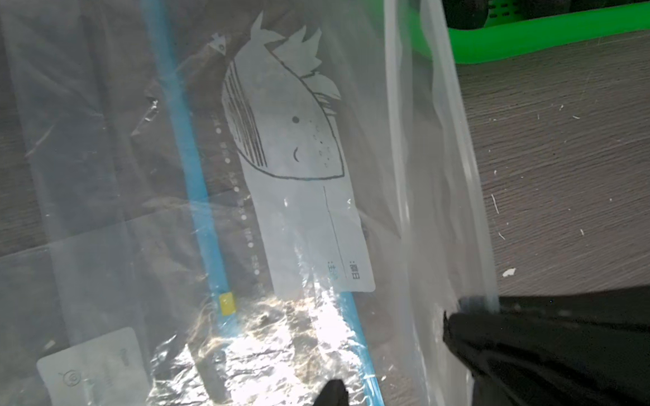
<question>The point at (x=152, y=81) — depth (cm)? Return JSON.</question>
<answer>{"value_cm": 27}</answer>
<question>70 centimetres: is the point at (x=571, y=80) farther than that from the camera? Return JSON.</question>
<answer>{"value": false}</answer>
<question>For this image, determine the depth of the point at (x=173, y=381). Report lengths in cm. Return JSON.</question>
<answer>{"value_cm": 27}</answer>
